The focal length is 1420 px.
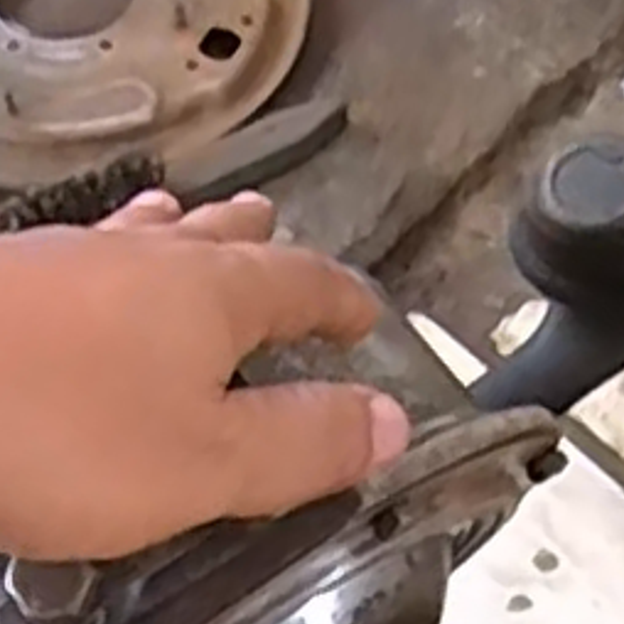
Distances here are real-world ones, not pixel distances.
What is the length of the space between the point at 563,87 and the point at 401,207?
0.136 metres

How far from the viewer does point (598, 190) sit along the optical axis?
43.7 centimetres

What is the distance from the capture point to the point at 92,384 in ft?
0.807

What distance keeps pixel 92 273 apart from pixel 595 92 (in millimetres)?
696

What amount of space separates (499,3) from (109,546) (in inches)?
27.81

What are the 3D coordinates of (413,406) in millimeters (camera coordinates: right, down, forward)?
(26, 24, 368)

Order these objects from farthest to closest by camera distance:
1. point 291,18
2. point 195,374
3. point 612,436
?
1. point 291,18
2. point 612,436
3. point 195,374

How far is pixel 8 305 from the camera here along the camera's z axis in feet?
0.789

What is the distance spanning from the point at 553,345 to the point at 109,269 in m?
0.240

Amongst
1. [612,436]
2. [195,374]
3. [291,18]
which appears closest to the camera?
[195,374]

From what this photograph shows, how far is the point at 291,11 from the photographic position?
2.926 ft

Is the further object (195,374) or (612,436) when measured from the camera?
(612,436)

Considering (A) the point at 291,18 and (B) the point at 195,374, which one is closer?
(B) the point at 195,374

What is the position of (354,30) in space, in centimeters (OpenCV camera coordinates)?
(2.4, -16.9, 90.0)

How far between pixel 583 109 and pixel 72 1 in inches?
12.52

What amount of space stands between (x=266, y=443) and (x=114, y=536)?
0.036 metres

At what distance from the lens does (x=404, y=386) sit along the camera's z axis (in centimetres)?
36.9

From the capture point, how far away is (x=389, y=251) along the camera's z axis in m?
0.830

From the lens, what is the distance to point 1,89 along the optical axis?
2.747ft

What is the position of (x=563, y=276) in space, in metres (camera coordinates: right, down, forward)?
(0.077, -0.010, 0.454)

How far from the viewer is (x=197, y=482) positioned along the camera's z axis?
0.874 ft

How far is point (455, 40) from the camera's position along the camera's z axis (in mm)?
897
